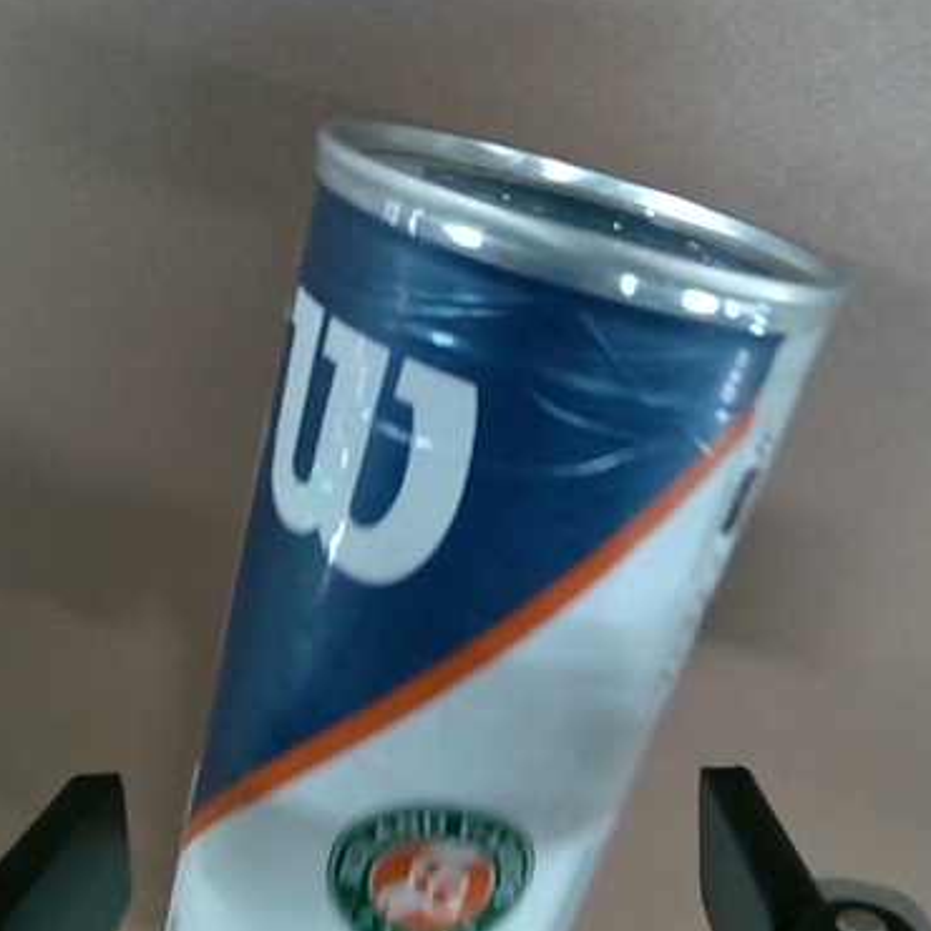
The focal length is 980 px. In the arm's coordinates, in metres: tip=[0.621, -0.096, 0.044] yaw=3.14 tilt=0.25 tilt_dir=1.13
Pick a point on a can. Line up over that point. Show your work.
Can: at (499, 607)
Going straight down, the gripper lands at: (414, 786)
Offset right in the picture ≈ 0.017 m
Offset up in the picture ≈ 0.053 m
Picture right, in the arm's axes = (cos(yaw), sin(yaw)) = (cos(3.14), sin(3.14)) = (-1.000, 0.002)
Picture up, in the arm's axes = (-sin(yaw), cos(yaw)) = (-0.002, -1.000)
Move = offset right · picture right + offset up · picture up = 0.017 · (-1.000, 0.002) + 0.053 · (-0.002, -1.000) = (-0.017, -0.053) m
New position = tip + move = (0.621, -0.096) + (-0.017, -0.053) = (0.604, -0.149) m
Distance to move = √((-0.017)² + (-0.053)²) = 0.056 m
Lined up before the move (within 0.02 m)? 0.056 ≥ 0.02, so no
